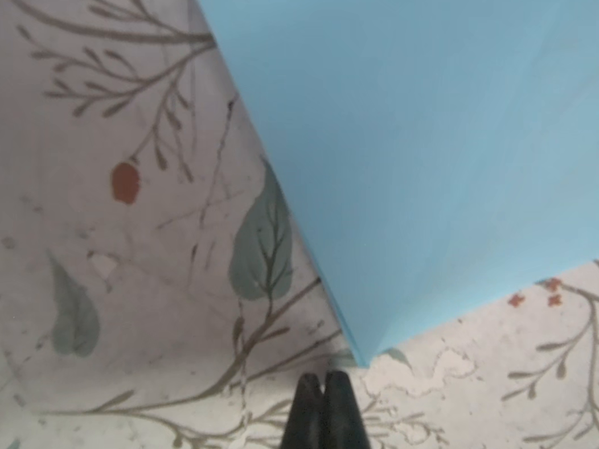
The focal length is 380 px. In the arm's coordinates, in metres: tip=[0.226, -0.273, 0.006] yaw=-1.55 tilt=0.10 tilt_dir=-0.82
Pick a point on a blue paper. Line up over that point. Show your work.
Blue paper: pixel (479, 12)
Spot straight below the gripper: (321, 374)
Gap right in the image ≈ 0.029 m
Gap up in the image ≈ 0.082 m
Image right, in the arm's axes = (cos(yaw), sin(yaw)) = (cos(-1.55), sin(-1.55)) = (0.021, -1.000)
Image up, in the arm's axes = (-sin(yaw), cos(yaw)) = (1.000, 0.021)
Move = gap right × image right + gap up × image up = 0.029 × (0.021, -1.000) + 0.082 × (1.000, 0.021) = (0.083, -0.027) m
Target = tip + move = (0.226, -0.273) + (0.083, -0.027) = (0.309, -0.300) m
Length of the move = √(0.083² + (-0.027)²) = 0.087 m
Lined up already (within 0.02 m)? 0.087 ≥ 0.02, so no
